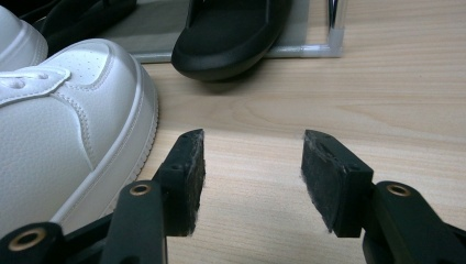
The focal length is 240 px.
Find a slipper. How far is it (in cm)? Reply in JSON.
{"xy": [233, 28], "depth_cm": 21.2}
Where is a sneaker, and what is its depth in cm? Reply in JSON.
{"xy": [79, 106], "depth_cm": 13.9}
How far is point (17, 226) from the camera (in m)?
0.101
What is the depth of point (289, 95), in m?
0.194
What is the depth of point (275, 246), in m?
0.120
